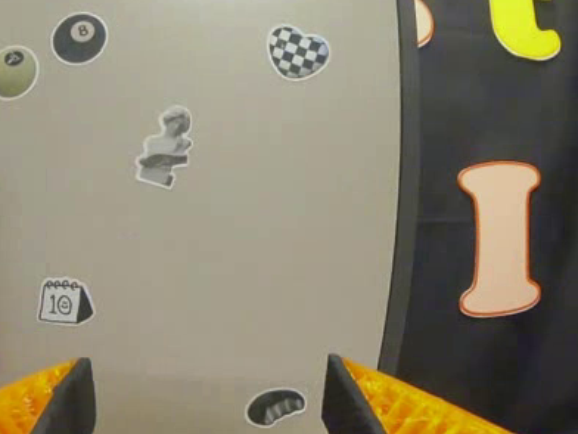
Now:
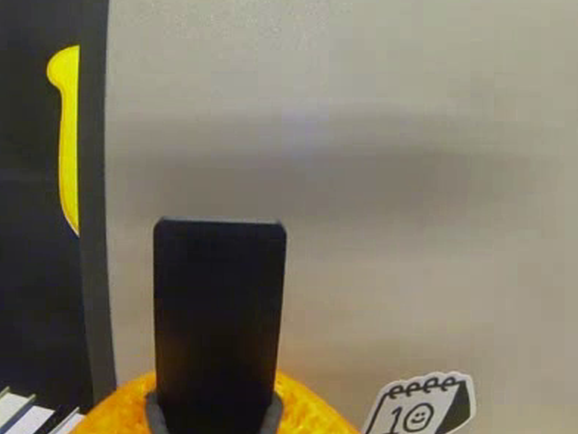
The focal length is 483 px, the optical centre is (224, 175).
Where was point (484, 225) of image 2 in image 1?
[77, 213]
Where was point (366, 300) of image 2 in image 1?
[21, 243]
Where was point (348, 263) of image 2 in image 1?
[13, 225]
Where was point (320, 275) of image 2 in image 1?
[1, 229]
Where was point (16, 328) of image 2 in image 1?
out of view
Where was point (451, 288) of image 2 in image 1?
[63, 243]
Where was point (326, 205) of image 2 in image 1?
[4, 198]
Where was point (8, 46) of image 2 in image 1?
out of view
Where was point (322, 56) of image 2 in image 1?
[7, 136]
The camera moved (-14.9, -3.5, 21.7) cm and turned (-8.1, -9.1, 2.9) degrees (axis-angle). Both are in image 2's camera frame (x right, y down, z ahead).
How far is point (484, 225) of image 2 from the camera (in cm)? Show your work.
In image 1: (77, 213)
Lens distortion: too large to triangulate
Depth by eye ≈ 15.8 cm
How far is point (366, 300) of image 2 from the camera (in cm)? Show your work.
In image 1: (21, 243)
Lens distortion: too large to triangulate
Depth by eye ≈ 16.1 cm
